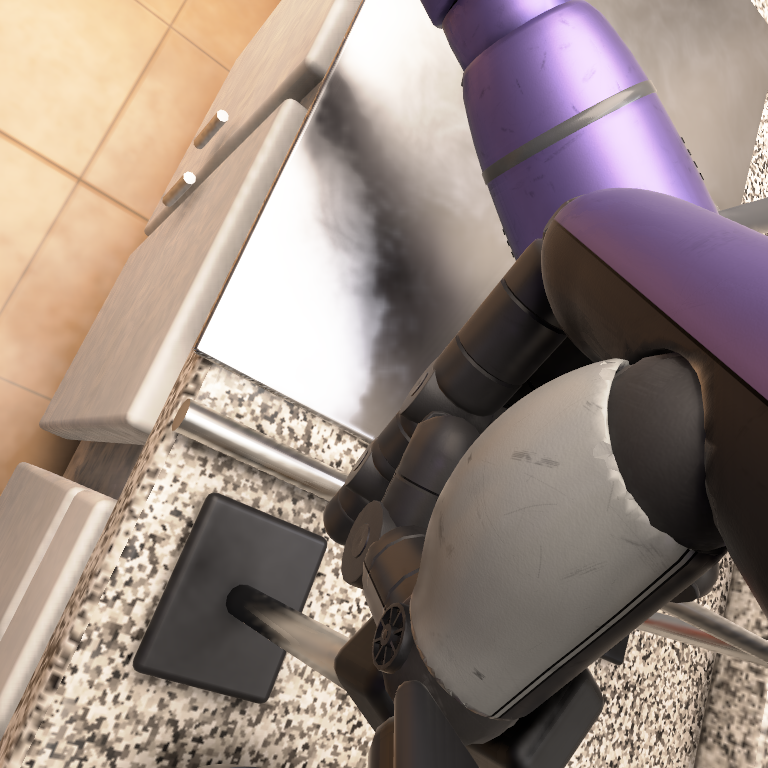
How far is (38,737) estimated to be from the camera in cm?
39.3

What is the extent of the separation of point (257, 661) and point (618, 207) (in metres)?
0.393

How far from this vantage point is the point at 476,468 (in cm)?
14.2

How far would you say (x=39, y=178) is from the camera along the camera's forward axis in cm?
123.6

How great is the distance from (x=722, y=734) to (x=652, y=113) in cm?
65.4

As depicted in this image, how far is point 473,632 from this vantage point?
0.470 ft

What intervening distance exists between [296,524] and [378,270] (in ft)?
0.687

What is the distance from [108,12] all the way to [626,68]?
1.269 m

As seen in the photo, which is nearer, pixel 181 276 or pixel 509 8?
pixel 509 8

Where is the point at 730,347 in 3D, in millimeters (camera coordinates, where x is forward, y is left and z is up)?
(114, -60, 6)

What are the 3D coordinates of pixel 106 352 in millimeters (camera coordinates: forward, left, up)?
(849, 355, 40)

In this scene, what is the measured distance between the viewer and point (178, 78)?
1.391 metres

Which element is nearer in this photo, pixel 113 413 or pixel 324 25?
pixel 113 413

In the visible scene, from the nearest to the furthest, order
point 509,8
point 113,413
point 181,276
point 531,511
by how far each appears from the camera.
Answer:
point 531,511 < point 509,8 < point 113,413 < point 181,276

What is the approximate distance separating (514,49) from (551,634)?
387 millimetres

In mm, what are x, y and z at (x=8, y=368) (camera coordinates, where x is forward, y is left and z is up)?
(1190, 674, 28)

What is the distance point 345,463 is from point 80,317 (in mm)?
943

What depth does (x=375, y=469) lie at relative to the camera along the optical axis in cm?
26.3

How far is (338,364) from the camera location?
51.0 centimetres

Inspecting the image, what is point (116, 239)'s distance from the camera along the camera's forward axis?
1304 millimetres

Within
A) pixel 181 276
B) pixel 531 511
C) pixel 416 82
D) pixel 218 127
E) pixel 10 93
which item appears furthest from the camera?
pixel 10 93

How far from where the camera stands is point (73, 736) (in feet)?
1.317

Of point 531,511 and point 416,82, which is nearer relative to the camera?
point 531,511
